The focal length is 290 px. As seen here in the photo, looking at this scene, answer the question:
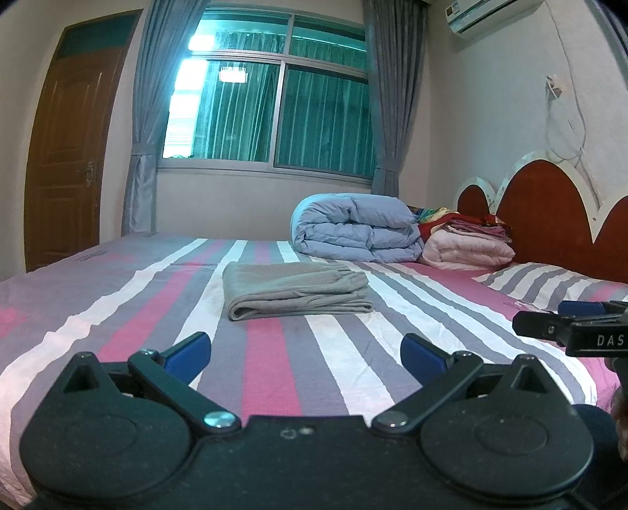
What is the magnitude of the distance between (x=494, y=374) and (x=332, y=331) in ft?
1.346

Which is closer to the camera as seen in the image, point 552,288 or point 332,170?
point 552,288

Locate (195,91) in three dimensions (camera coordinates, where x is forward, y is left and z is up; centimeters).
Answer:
(176.2, 85.1, 129.9)

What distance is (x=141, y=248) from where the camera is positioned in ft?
3.330

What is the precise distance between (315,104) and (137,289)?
1.958 metres

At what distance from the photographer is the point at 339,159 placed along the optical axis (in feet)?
6.898

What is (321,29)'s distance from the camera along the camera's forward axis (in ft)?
6.071

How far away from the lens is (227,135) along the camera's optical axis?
1891 millimetres

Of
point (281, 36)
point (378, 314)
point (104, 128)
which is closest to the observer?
point (378, 314)

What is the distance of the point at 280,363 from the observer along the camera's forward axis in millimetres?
366

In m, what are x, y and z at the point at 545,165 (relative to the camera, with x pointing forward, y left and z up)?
(1.006, -1.151, 0.492)

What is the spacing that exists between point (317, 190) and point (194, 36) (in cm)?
164.3

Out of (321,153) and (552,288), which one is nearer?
(552,288)

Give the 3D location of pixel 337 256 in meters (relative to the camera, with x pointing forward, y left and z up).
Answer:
(1.124, -0.106, 0.037)

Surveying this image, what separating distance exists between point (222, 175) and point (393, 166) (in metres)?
1.242

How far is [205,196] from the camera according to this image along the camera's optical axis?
6.081ft

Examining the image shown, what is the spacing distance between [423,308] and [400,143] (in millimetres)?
1778

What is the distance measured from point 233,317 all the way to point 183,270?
376 millimetres

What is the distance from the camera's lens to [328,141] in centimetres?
205.8

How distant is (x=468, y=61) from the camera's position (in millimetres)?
1505

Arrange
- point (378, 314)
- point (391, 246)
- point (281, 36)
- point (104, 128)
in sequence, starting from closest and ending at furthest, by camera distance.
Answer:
point (378, 314) → point (391, 246) → point (104, 128) → point (281, 36)

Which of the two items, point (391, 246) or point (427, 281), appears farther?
point (391, 246)

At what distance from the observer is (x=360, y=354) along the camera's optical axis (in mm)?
408
